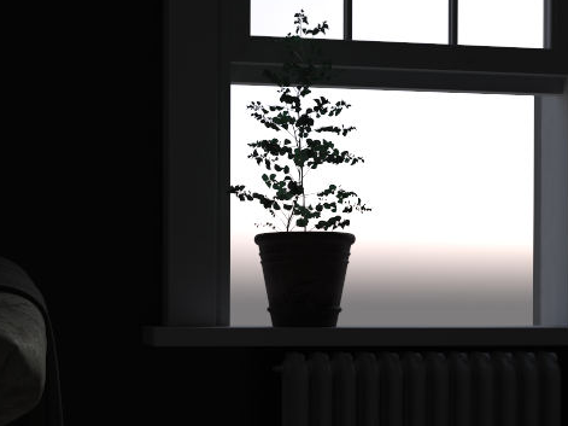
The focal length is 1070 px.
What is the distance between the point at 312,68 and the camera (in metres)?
3.88

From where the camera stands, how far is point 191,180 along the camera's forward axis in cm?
396

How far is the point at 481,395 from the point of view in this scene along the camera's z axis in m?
3.94

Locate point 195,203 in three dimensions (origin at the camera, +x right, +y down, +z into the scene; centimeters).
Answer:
(-32, -4, 395)

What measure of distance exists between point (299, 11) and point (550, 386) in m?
1.68

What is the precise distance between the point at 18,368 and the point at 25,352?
0.14 ft

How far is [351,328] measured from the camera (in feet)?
12.8

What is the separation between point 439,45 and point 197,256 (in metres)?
1.26

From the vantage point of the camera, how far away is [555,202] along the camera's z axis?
15.3 ft

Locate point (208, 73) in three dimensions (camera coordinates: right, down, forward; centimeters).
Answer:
(-28, -51, 401)

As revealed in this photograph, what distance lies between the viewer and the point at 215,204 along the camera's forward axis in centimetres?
397

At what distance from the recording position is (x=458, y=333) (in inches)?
158

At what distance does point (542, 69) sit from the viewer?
4.40 metres

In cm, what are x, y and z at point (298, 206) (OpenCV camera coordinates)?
(5, -2, 412)

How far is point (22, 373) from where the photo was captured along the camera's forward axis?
7.33 feet
